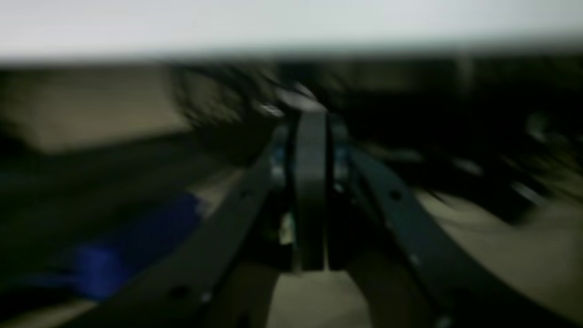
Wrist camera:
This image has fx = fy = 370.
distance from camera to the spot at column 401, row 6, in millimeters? 110mm
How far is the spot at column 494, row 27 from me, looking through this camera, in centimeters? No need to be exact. 10cm
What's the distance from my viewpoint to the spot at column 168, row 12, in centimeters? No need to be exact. 13cm
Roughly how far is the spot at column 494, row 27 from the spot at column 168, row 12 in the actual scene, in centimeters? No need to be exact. 11cm
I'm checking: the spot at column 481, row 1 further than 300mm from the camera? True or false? false
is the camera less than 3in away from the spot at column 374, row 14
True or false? false
